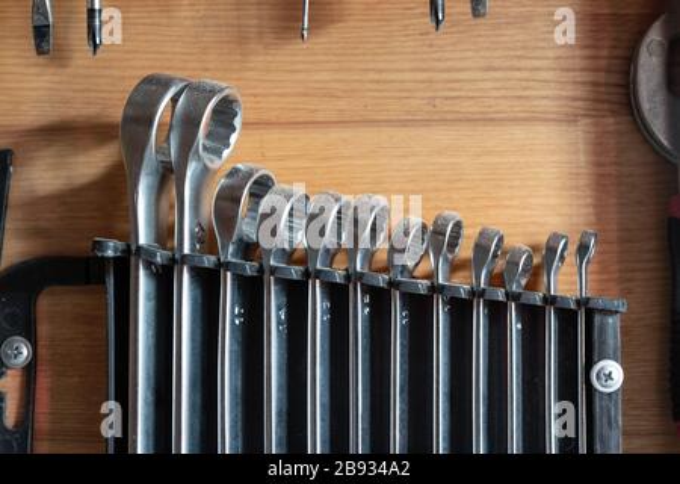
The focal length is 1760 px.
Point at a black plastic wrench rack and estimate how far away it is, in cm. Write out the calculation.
Pixel: (384, 359)
Edge pixels: (112, 327), (620, 390)
Span in the image = √((620 − 112)² + (390 − 327)²) = 512 px
Real span ≈ 29.5 cm
Depth = focal length × real span ÷ span in the image = 1760 × 29.5 ÷ 512 = 101.4 cm
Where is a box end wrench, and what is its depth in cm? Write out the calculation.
Pixel: (142, 274)
Edge pixels: (142, 452), (151, 74)
Span in the image = √((151 − 142)² + (452 − 74)²) = 378 px
Real span ≈ 21.6 cm
Depth = focal length × real span ÷ span in the image = 1760 × 21.6 ÷ 378 = 100.6 cm
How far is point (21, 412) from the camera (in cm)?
104.3
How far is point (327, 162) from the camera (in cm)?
104.5
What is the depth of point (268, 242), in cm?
100.1
